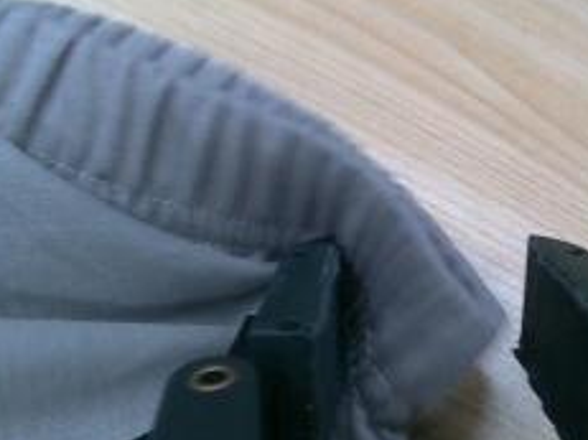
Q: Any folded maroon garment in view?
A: no
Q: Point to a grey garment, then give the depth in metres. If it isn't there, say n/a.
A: [39, 242], 0.10 m
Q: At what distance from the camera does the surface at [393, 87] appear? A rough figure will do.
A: approximately 0.15 m
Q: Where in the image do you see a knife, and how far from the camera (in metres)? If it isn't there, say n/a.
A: n/a
